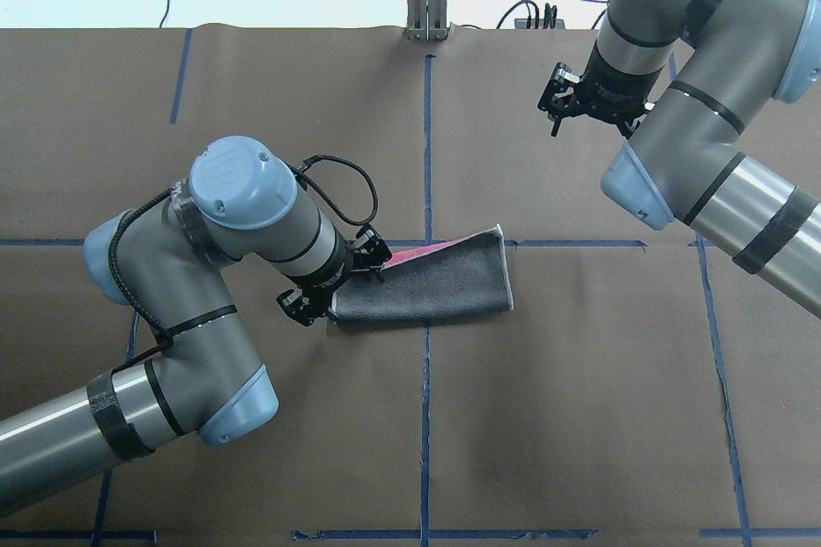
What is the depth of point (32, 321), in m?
0.848
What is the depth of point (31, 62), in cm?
100.7
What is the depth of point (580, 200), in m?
0.927
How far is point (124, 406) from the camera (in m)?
0.516
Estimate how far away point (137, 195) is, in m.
0.922
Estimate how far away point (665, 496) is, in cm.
77.6
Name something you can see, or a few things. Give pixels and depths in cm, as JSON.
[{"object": "aluminium frame post", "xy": [426, 19], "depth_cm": 99.2}]
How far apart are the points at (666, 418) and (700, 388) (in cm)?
6.6
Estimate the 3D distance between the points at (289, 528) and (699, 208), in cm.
58.8
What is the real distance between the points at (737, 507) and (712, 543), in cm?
5.6
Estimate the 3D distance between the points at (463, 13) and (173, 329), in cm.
93.7
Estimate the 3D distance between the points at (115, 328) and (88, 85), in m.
0.426
